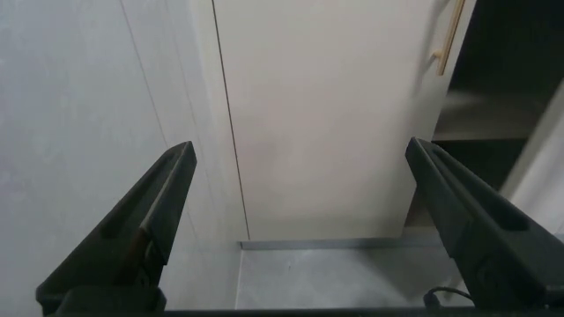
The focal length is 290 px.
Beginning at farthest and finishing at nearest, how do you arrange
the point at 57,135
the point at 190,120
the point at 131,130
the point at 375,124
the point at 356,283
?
the point at 356,283
the point at 375,124
the point at 190,120
the point at 131,130
the point at 57,135

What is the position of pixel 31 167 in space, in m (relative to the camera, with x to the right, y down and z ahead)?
(-0.130, 0.003, 0.147)

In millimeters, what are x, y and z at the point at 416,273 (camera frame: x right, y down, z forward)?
(374, 310, 792)

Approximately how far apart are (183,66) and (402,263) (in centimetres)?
76.8

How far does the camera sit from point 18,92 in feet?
0.46

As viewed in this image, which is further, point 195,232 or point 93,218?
point 195,232

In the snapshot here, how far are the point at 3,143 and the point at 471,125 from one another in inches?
28.50

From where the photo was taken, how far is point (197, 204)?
425 millimetres

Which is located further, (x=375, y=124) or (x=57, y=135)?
(x=375, y=124)

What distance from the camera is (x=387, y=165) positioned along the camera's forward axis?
60.1 centimetres

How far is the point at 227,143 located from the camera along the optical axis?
1.825ft

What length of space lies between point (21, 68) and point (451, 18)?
491 mm

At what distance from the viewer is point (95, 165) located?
0.20 m

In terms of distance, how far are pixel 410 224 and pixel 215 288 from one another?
505 millimetres

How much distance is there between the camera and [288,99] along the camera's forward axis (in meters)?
0.50

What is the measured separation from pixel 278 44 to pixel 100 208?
13.40 inches

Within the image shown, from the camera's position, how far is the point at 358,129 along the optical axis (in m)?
0.54

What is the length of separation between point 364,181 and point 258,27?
385 millimetres

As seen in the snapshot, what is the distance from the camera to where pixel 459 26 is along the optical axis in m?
0.43

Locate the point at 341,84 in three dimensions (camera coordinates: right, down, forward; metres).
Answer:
(0.101, -0.132, 0.486)

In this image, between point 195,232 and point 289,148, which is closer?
point 195,232

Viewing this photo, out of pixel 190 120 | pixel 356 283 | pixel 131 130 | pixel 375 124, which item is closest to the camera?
pixel 131 130

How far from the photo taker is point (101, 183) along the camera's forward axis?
0.667ft
